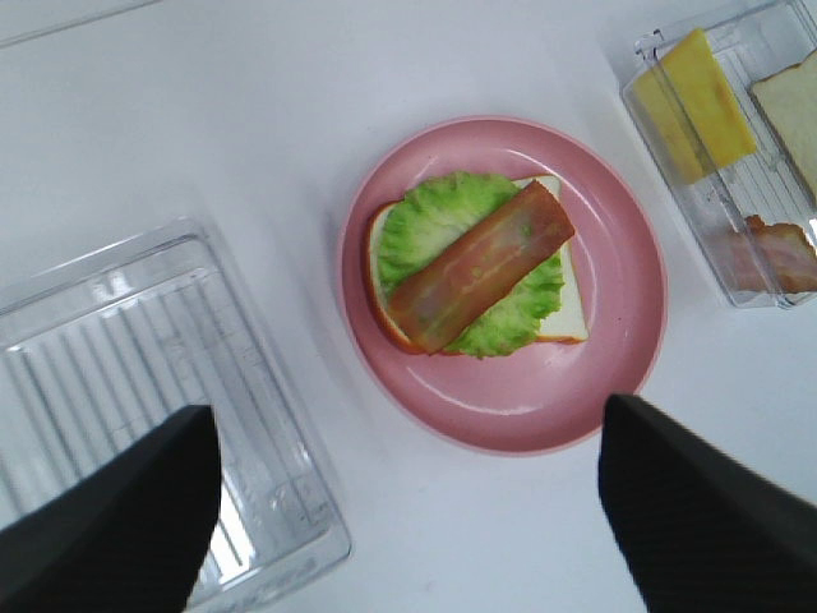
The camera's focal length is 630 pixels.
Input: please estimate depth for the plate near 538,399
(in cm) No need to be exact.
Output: 40 cm
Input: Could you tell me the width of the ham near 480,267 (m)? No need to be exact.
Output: 0.04 m
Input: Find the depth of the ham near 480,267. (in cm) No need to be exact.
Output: 37 cm
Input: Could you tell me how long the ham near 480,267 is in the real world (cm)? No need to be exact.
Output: 12 cm
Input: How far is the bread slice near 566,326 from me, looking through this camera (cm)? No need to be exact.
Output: 39 cm
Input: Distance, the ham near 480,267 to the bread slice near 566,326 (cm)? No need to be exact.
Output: 7 cm
